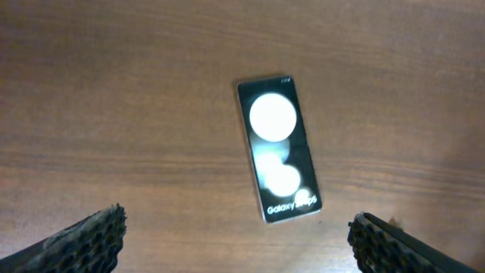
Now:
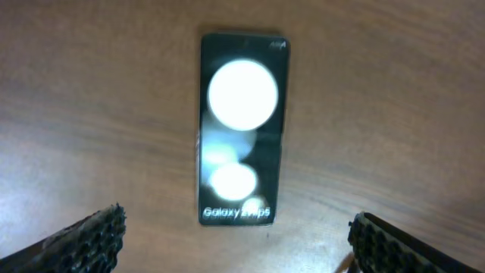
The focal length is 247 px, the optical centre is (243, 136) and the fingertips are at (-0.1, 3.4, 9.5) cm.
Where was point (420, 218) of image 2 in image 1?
[427, 179]
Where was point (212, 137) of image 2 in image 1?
[260, 150]
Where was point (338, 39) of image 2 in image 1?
[321, 70]
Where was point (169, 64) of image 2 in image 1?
[218, 109]
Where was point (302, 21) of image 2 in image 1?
[295, 64]
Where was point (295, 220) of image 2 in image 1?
[337, 203]
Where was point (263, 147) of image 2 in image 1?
[296, 149]
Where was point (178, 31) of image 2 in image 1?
[220, 87]
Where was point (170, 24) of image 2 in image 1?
[214, 84]
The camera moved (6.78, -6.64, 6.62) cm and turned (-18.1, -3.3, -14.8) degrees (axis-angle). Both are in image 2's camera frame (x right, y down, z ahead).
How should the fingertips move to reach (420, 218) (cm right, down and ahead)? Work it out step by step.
In image 1: (427, 179)
Lens distortion: small
With the camera's turn undone = (427, 179) rotated by (18.1, 3.3, 14.8) degrees = (436, 149)
Shift in y = 149 - 218 = -69 px
Pixels from centre = 149 - 136 = 13 px
Depth = (focal length * move down - pixels from centre * move ahead) / shift = (247 * (-6.64) - 13 * 6.62) / (-69) = (-1640.08 - 86.06) / (-69) = -1726.14 / (-69) = 25.0 cm
Right of the camera: about 18.1 cm
Down from the camera: about 8.4 cm
From the fingertips = (right, down, depth) - fingertips = (18.1, 8.4, 25.0) - (-0.1, 3.4, 9.5) = (18.2, 5.0, 15.5) cm
Between the fingers? no
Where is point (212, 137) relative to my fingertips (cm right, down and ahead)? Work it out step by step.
In image 1: (260, 150)
Lens distortion: small
With the camera's turn undone = (260, 150) rotated by (18.1, 3.3, 14.8) degrees = (281, 77)
Shift in x = 281 - 212 = 69 px
Pixels from centre = 281 - 243 = 38 px
Depth = (focal length * move right - pixels from centre * move ahead) / shift = (247 * 6.78 - 38 * 6.62) / 69 = (1674.66 - 251.56) / 69 = 1423.1 / 69 = 20.6 cm
Right of the camera = (x - centre x) * depth / focal length = (212 - 243) * 20.6 / 247 = -2.6 cm
Down from the camera = (y - centre y) * depth / focal length = (137 - 136) * 20.6 / 247 = 0.1 cm
From the fingertips = (right, down, depth) - fingertips = (-2.6, 0.1, 20.6) - (-0.1, 3.4, 9.5) = (-2.5, -3.3, 11.1) cm
Between the fingers? no
